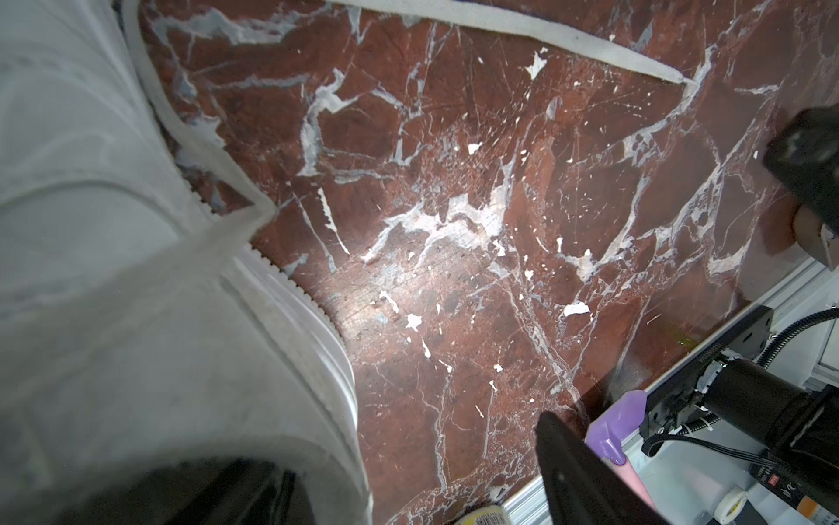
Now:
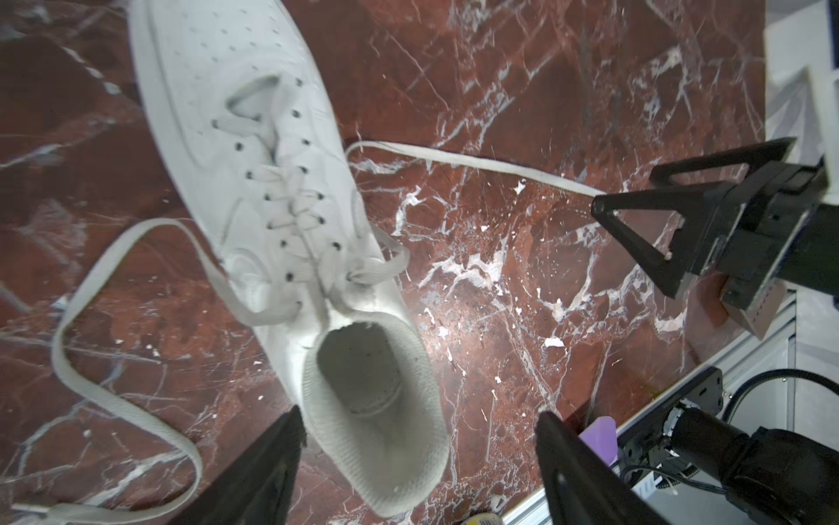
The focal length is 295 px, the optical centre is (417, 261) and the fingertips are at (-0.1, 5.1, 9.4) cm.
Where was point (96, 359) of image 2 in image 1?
out of view
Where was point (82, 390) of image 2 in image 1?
out of view
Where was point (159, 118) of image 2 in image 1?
out of view
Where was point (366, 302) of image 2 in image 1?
out of view
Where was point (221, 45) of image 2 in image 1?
out of view
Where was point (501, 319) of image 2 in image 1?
[503, 289]
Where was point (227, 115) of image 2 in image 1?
out of view
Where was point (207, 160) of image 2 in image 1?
out of view
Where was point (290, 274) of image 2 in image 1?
out of view
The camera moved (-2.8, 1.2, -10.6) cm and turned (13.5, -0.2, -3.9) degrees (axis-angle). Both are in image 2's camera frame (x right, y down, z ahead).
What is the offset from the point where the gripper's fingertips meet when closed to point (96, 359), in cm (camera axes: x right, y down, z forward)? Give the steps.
Match in image 1: out of view, so can't triangulate
Depth ~ 18.3 cm
Right of the camera ~ -20.0 cm
Down from the camera ~ 5.7 cm
From the fingertips = (right, down, depth) - fingertips = (-20.0, 5.7, 18.3) - (-0.1, 5.1, 9.4) = (-19.9, 0.6, 8.9) cm
Between the fingers? no
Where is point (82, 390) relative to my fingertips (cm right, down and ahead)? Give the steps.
Match in image 1: out of view, so can't triangulate
Depth ~ 18.2 cm
Right of the camera ~ -20.8 cm
Down from the camera ~ 7.5 cm
From the fingertips = (right, down, depth) - fingertips = (-20.8, 7.5, 18.2) - (-0.1, 5.1, 9.4) = (-20.7, 2.4, 8.8) cm
Between the fingers? no
